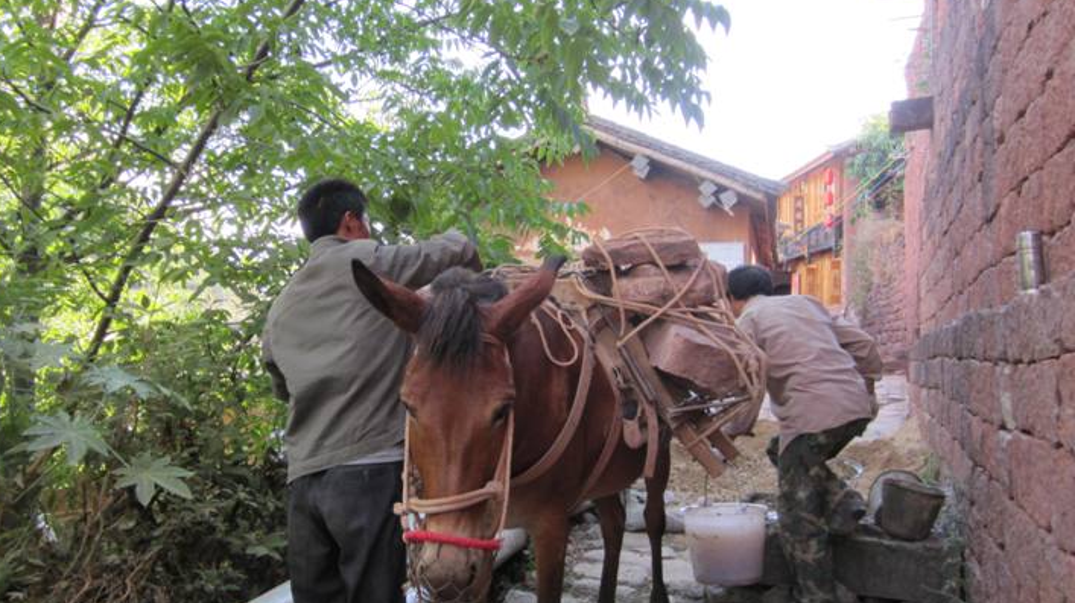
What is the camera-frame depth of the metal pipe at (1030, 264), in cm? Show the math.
Edges: (1027, 229), (1033, 291)
Real size across the line of sight ≈ 19.6 cm
Size in the image = √((1033 − 1027)² + (291 − 229)²) = 62 px
Focal length ≈ 810 px
Depth = focal length × real size ÷ size in the image = 810 × 19.6 ÷ 62 = 256.1 cm
